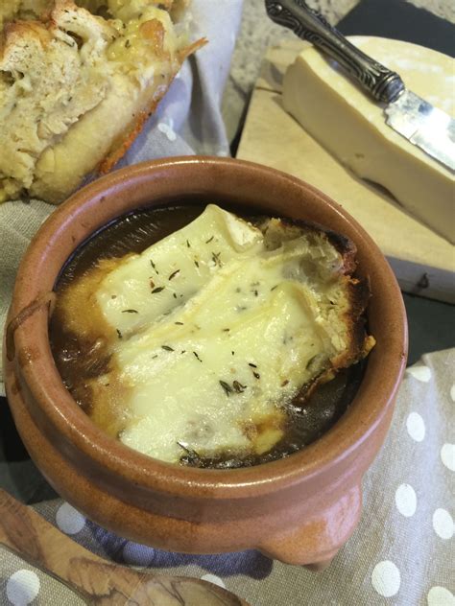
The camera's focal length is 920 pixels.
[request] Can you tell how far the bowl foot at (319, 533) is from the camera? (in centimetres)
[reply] About 28.8 cm
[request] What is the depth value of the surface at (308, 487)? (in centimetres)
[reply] About 27.6 cm
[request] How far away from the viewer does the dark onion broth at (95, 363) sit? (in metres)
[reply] About 0.301 m
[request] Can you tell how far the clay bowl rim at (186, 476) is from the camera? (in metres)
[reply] About 0.265 m
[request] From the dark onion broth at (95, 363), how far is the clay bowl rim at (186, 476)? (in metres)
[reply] About 0.056 m
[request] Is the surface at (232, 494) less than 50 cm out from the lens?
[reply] Yep
